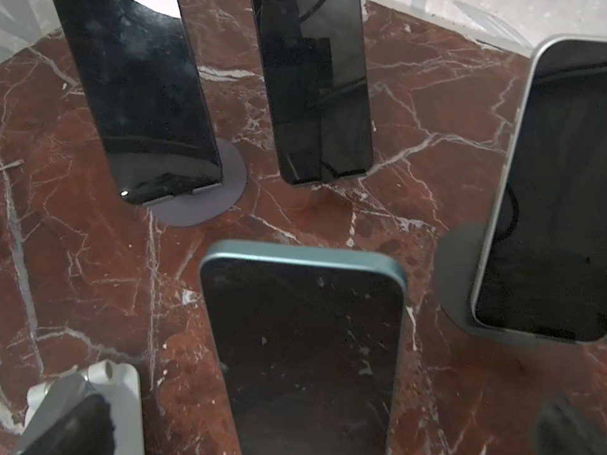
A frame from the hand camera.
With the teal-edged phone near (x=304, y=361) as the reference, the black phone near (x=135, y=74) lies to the left in the picture.
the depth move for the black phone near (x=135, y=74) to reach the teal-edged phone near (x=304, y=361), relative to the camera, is closer
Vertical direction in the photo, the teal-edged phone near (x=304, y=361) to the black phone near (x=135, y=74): up.
